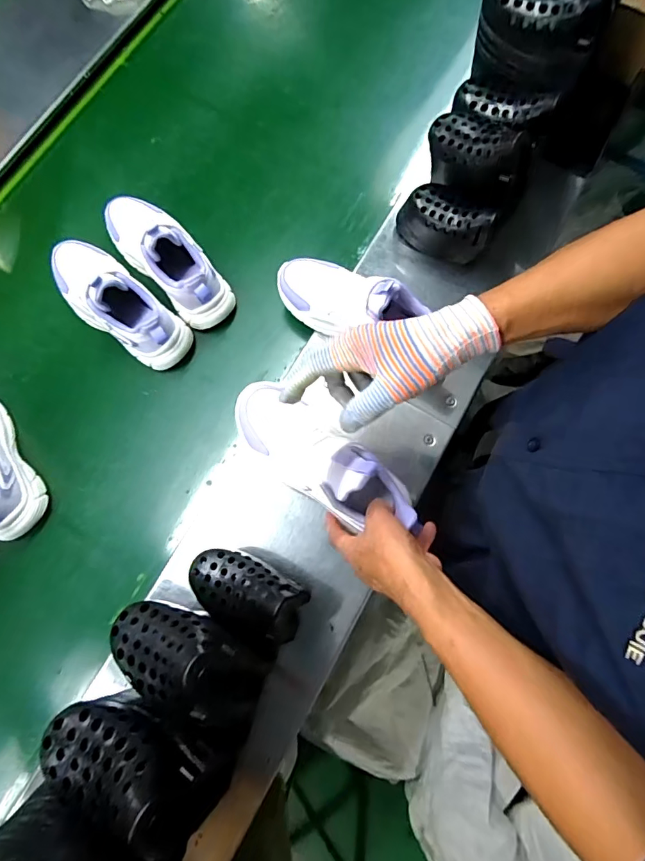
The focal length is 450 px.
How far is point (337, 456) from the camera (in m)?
0.463
